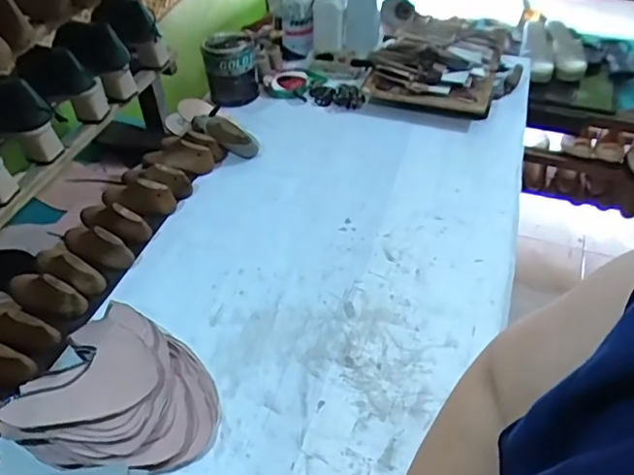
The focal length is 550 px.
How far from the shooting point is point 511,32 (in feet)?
5.29

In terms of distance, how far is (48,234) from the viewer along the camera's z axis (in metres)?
1.11

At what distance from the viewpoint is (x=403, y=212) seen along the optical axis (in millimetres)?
954

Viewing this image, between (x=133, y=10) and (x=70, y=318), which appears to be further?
(x=133, y=10)

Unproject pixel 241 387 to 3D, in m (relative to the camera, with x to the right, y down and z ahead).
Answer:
(-0.100, 0.198, 0.726)

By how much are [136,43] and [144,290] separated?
533 millimetres

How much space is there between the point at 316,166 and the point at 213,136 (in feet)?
0.67

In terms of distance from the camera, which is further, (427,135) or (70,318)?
(427,135)

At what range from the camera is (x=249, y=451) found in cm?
66.5

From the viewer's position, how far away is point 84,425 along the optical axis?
630 mm

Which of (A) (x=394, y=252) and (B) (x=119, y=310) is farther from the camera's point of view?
(A) (x=394, y=252)

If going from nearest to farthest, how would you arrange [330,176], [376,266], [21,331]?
[21,331] < [376,266] < [330,176]

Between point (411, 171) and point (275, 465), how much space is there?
1.868 ft

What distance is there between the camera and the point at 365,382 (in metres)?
0.72

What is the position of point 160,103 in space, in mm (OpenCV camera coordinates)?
(-372, -319, 1301)

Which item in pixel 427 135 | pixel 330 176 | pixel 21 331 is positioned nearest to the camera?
pixel 21 331

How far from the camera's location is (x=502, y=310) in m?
0.79

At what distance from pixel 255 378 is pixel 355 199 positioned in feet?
1.19

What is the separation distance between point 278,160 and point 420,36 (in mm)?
442

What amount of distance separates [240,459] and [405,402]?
216mm

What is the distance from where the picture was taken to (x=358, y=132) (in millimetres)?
1085

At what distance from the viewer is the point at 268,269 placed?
854 millimetres

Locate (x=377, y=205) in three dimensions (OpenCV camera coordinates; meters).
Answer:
(0.105, -0.056, 0.946)
